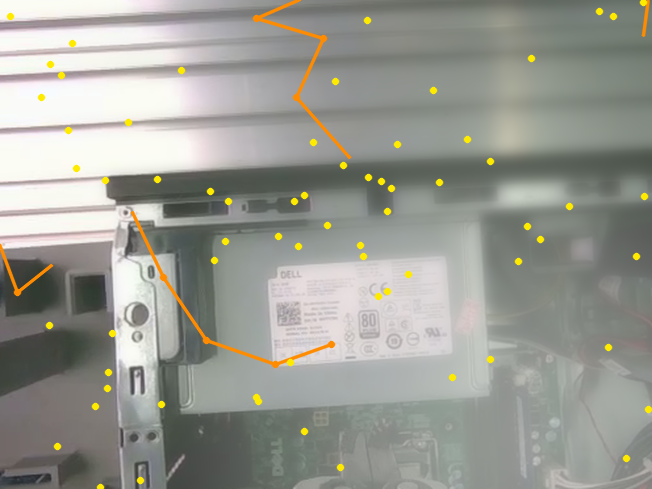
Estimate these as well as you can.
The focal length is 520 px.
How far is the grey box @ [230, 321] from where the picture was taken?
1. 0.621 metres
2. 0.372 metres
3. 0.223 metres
3
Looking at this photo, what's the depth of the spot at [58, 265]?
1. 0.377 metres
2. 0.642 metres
1
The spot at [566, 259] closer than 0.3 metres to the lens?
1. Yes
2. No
1
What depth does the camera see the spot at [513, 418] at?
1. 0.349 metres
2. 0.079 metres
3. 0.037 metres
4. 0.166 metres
1
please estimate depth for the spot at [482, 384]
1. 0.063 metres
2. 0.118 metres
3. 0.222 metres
3
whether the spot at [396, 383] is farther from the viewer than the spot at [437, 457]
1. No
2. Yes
1
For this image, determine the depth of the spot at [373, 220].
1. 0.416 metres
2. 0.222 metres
2
